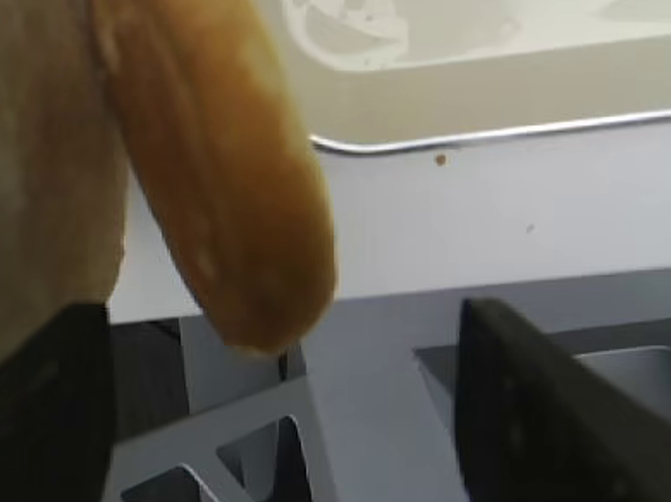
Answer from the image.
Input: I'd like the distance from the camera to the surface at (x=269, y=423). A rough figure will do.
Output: The surface at (x=269, y=423) sits about 45 cm away.
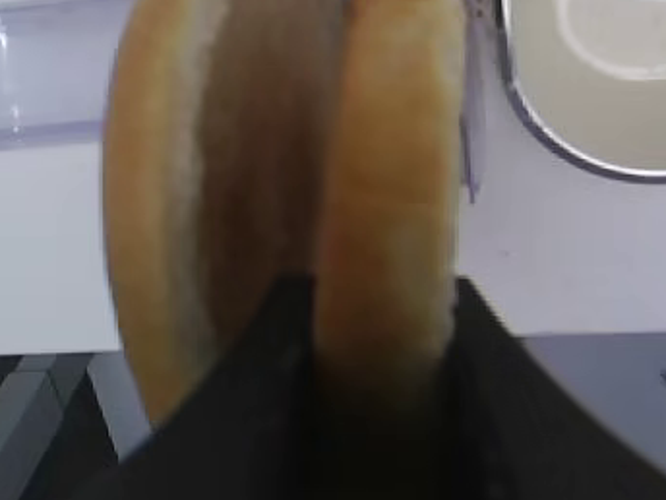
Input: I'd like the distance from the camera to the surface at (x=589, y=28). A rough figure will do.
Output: The surface at (x=589, y=28) sits about 19 cm away.
